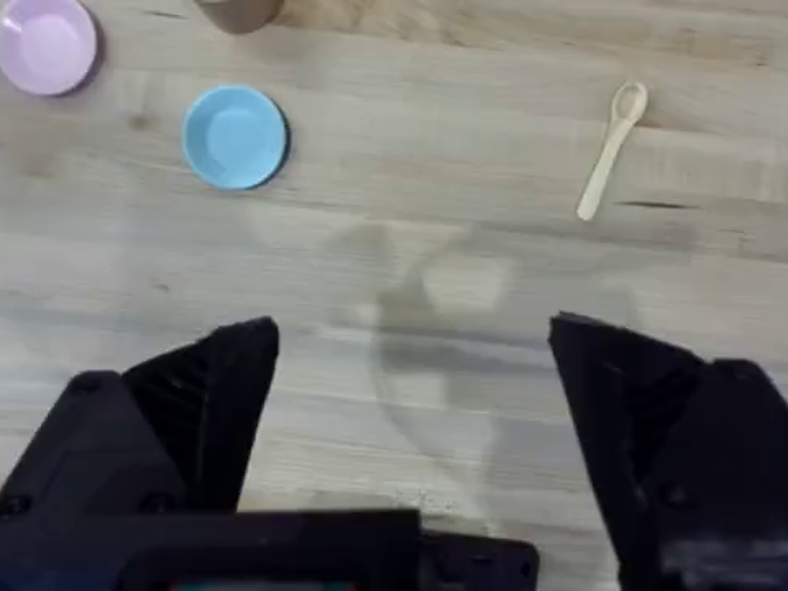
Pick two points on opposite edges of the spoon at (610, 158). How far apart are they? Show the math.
True size ≈ 11.0 cm
Edge pixels: (590, 219), (636, 82)
Apparent size = sqrt((636 - 590)^2 + (219 - 82)^2) = 145 px
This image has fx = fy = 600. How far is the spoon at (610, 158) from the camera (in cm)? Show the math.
Distance from the camera = focal length * true size / apparent size = 600 * 11.0 / 145 = 45.5 cm
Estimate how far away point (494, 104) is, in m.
0.462
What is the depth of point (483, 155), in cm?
46.4
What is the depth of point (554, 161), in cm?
46.4
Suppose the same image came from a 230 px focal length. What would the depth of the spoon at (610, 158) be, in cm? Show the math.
Distance from the camera = focal length * true size / apparent size = 230 * 11.0 / 145 = 17.4 cm
